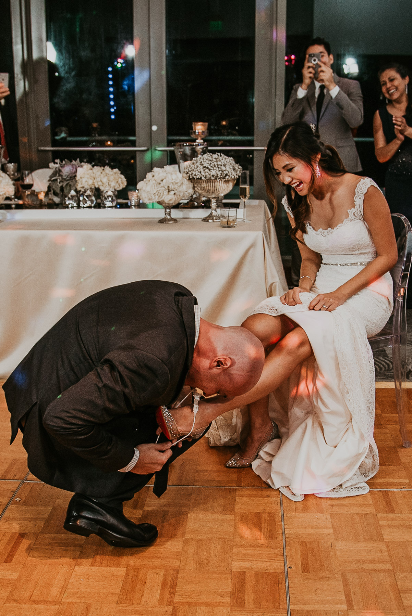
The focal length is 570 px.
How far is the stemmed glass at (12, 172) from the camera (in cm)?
310.7
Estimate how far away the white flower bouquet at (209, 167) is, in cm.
256.8
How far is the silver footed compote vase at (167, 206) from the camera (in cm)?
262.7
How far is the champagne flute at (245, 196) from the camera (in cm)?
273.6
